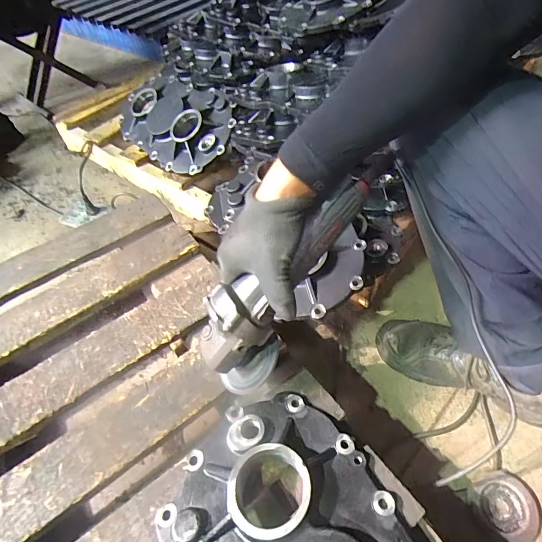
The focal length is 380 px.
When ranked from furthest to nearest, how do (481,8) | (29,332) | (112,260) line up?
(112,260) > (29,332) > (481,8)

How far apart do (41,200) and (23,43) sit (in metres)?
0.66

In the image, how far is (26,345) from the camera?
604mm

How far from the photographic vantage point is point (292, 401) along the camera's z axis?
0.49 metres

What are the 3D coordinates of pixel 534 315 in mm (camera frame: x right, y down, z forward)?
(335, 57, 469)

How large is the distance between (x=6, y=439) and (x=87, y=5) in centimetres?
183.5

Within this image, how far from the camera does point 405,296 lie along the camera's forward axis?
2.462ft

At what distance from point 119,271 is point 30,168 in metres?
0.74

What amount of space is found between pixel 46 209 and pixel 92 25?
1172 millimetres

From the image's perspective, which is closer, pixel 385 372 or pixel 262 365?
pixel 262 365

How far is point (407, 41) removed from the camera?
306 mm

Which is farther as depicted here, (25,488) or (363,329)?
(363,329)

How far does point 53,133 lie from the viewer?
130.4cm

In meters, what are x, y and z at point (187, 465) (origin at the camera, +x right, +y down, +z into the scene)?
(-0.098, 0.231, 0.459)

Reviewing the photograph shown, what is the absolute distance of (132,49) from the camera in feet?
5.74

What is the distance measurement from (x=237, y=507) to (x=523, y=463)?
0.43 metres

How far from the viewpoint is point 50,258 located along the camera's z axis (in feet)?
2.32

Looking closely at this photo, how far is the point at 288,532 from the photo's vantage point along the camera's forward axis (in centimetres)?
37.4

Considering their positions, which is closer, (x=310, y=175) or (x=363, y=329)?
(x=310, y=175)

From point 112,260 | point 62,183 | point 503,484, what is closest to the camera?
point 503,484

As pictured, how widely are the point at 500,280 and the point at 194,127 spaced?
716 mm

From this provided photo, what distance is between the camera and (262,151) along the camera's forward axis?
72.8 centimetres

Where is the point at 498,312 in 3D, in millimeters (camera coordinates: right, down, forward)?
(291, 54, 474)
